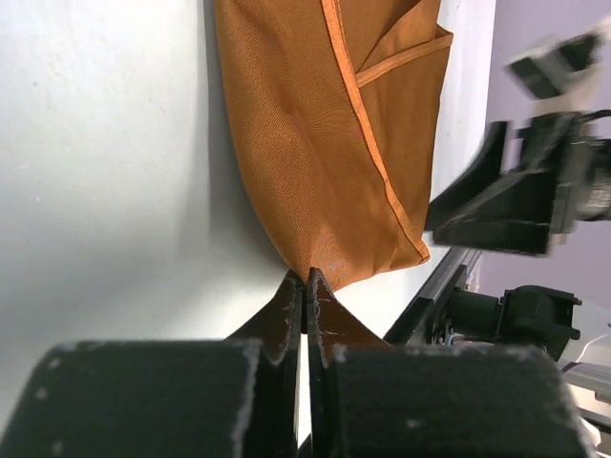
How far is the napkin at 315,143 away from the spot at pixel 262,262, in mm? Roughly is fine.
63
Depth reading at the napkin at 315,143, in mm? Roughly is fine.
179
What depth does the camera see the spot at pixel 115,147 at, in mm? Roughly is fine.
112
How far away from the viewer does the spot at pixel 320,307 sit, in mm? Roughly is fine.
101
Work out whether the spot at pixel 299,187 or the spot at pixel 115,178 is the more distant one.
spot at pixel 299,187
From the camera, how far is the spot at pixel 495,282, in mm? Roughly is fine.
805
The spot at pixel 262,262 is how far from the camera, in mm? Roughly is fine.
179
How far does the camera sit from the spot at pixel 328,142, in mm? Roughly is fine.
191
